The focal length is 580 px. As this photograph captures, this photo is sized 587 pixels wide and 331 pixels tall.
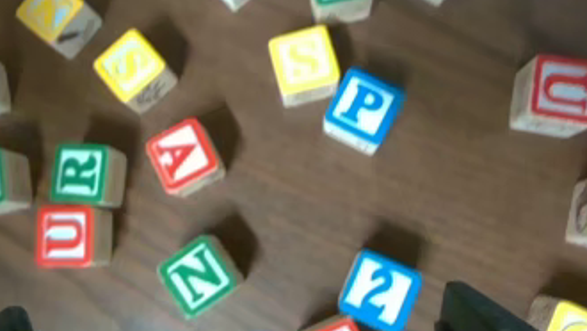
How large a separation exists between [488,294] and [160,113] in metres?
0.195

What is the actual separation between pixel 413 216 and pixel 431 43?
94 millimetres

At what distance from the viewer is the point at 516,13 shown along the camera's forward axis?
1.054ft

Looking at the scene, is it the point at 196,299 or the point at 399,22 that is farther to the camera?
the point at 399,22

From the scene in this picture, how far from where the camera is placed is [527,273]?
30.2cm

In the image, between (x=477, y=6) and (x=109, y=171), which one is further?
(x=477, y=6)

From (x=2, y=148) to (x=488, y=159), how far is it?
0.888 feet

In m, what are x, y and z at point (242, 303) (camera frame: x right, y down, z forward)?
(-0.027, 0.072, 0.305)

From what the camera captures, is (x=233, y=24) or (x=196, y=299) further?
(x=233, y=24)

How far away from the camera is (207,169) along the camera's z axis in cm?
28.5

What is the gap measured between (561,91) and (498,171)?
5.0 centimetres

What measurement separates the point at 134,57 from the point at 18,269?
137mm

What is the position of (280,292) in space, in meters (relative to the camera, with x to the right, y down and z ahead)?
(-0.008, 0.066, 0.305)

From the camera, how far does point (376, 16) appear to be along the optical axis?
0.324m

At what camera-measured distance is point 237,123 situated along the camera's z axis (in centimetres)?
31.9

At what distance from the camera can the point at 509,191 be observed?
1.011 ft

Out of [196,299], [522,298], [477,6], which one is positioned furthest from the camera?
[477,6]

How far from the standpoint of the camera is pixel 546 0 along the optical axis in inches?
12.65

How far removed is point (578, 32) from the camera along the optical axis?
318mm

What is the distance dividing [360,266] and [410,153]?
0.232 feet

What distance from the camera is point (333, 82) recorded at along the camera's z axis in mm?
290

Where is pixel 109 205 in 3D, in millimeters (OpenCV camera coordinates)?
(-98, 21, 297)

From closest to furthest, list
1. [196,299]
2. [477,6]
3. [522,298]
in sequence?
[196,299]
[522,298]
[477,6]
